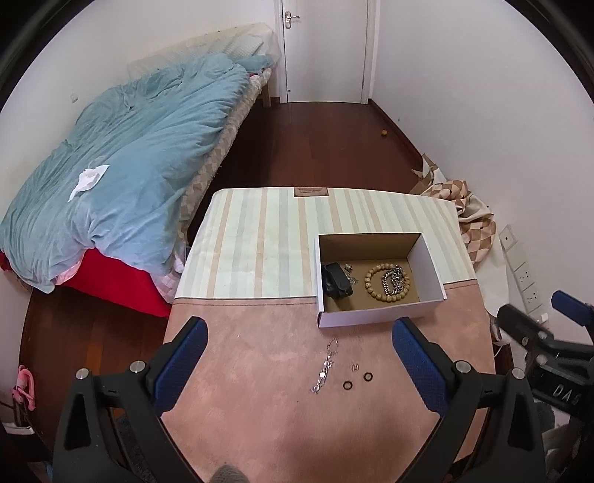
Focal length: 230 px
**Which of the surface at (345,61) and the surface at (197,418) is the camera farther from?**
The surface at (345,61)

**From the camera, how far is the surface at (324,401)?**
260 mm

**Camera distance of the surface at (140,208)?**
344 mm

